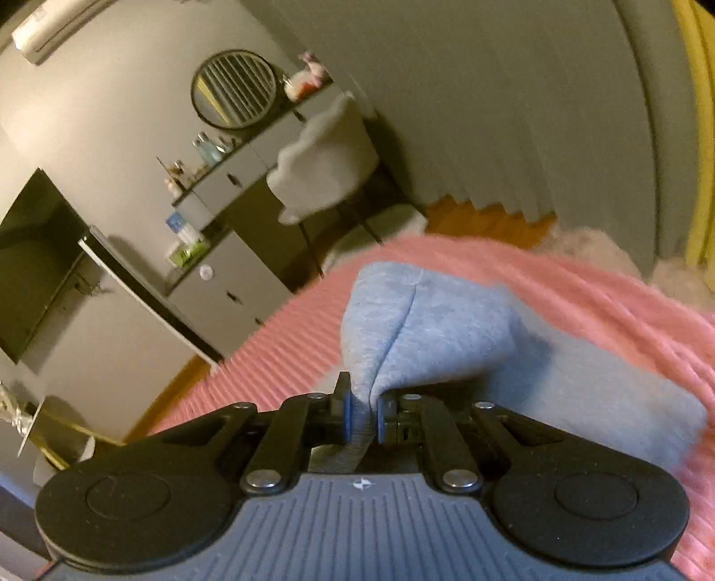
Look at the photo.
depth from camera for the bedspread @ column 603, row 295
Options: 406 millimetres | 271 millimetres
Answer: 271 millimetres
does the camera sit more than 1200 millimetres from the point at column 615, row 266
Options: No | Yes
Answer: No
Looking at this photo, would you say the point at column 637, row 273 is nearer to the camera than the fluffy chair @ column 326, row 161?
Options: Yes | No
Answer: Yes
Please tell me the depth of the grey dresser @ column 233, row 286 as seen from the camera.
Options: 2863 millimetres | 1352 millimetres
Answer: 1352 millimetres
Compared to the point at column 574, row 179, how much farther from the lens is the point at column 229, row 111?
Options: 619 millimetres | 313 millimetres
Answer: 619 millimetres
